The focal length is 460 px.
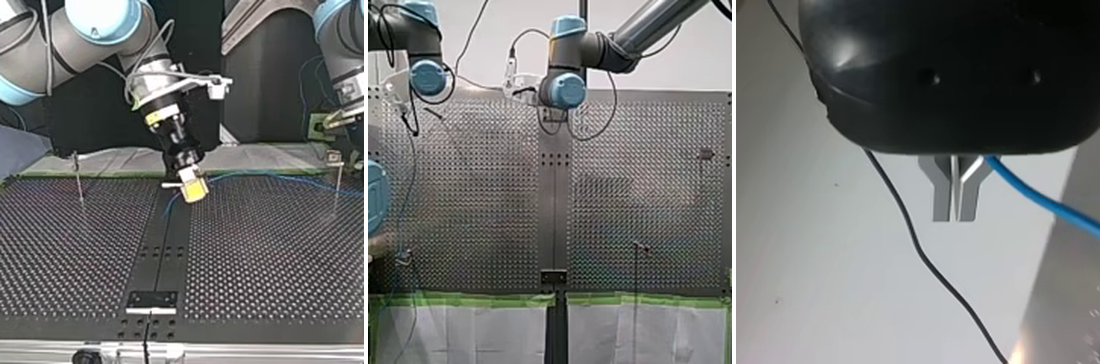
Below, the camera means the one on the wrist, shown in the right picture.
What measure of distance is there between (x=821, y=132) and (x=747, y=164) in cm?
33.5

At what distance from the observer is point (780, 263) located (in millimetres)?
1419

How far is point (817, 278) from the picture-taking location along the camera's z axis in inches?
52.01

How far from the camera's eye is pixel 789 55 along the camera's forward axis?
6.712 ft

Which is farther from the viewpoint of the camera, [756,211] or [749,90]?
[749,90]

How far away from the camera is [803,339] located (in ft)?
4.039

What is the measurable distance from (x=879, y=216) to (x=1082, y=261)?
3.315 ft

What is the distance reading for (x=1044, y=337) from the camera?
0.342 meters

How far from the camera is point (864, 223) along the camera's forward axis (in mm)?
1351

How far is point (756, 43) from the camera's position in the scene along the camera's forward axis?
2.220 m

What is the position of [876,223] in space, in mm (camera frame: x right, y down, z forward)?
(-121, 121, 1331)

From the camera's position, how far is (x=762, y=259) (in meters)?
1.461

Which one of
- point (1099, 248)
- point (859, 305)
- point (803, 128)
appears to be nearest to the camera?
point (1099, 248)

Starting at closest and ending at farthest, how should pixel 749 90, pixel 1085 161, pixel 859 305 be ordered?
pixel 1085 161 < pixel 859 305 < pixel 749 90

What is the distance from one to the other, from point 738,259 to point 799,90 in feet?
2.409

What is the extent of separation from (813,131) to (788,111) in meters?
0.208

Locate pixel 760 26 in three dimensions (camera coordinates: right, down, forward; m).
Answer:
(-0.766, -0.758, 2.282)

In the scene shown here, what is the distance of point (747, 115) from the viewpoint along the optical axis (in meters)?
1.934

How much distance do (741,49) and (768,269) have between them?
4.230 feet

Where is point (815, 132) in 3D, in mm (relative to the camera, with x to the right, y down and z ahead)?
(-373, -179, 1684)

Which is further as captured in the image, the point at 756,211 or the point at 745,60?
the point at 745,60

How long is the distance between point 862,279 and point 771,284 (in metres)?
0.327
